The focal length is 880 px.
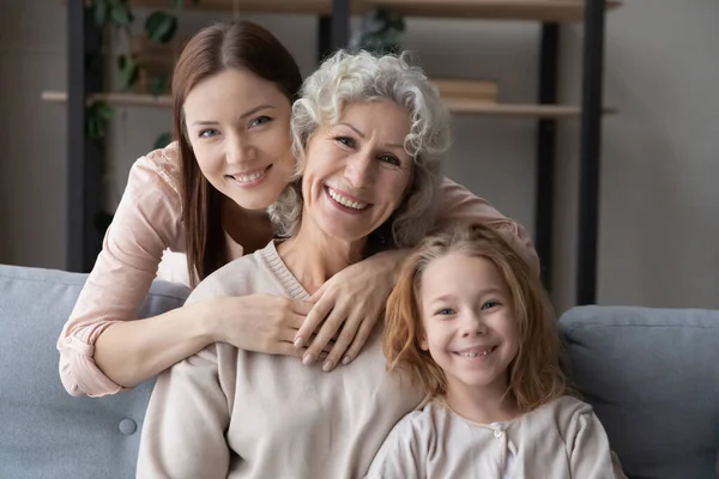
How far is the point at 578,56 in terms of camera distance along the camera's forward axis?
11.0 ft

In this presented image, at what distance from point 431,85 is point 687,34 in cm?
225

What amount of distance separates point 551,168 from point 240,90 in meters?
2.03

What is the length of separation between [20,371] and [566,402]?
962mm

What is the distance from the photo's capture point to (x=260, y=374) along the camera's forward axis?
1.41 meters

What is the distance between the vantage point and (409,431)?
4.50ft

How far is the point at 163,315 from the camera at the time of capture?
1.46 metres

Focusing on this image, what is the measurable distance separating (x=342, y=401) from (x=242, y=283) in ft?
0.87

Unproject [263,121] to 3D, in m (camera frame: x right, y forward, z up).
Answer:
(-0.17, 1.58, 0.21)

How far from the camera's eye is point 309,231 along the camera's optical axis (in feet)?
4.92

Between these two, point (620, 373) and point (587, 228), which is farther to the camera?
point (587, 228)

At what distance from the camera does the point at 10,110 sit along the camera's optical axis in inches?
135

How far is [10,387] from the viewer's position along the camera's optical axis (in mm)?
1588

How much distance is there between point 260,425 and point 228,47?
66cm

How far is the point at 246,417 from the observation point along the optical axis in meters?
1.38

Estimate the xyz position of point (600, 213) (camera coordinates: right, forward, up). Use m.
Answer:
(0.94, 3.40, 0.10)

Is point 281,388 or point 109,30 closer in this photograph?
point 281,388

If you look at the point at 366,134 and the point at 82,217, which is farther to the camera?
the point at 82,217

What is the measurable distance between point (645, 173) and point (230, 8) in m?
1.69

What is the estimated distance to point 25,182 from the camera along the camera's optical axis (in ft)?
11.3

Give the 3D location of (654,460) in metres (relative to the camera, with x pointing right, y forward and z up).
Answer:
(0.50, 1.48, -0.37)
